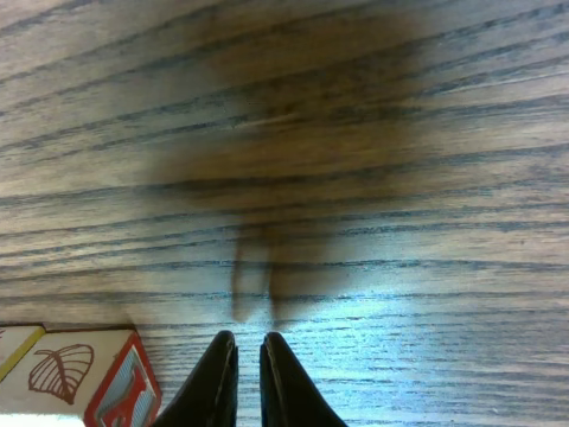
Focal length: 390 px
Prompt: How far does the camera sit from the spot at pixel 306,36?
Response: Roughly 7.3 cm.

Prompt: How far does the camera sit from the spot at pixel 23,388?
Response: Roughly 8.8 cm.

Prompt: How far does the camera sit from the spot at pixel 473,210?
Response: Roughly 8.6 cm.

Prompt: How far does the camera sit from the spot at pixel 249,272?
Response: Roughly 9.6 cm.

Prompt: How far does the camera sit from the spot at pixel 441,178?
Response: Roughly 8.4 cm.

